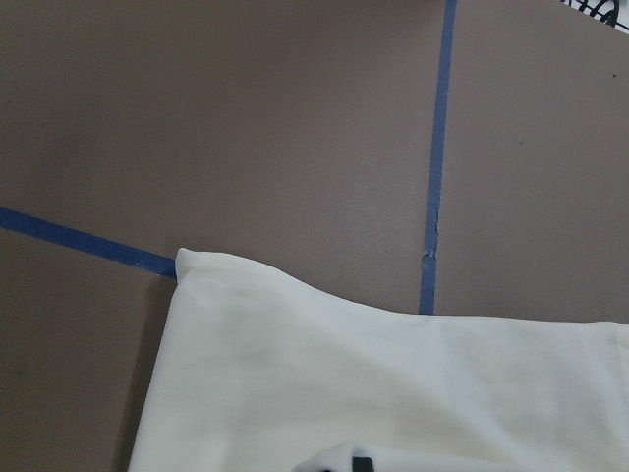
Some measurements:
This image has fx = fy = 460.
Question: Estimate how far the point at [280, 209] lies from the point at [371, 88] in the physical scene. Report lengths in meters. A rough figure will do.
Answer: ~0.13 metres

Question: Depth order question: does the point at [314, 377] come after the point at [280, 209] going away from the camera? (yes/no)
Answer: No.

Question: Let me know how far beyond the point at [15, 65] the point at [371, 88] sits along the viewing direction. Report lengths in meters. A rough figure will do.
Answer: The point at [371, 88] is farther by 0.08 metres.

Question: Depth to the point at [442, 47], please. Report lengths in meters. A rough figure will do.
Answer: About 0.39 metres.

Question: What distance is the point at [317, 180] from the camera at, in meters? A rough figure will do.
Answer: 0.29 metres or so.

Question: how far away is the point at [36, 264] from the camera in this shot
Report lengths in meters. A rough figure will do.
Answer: The depth is 0.23 metres.

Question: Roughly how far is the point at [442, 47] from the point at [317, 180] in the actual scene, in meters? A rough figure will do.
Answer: Somewhere around 0.19 metres.

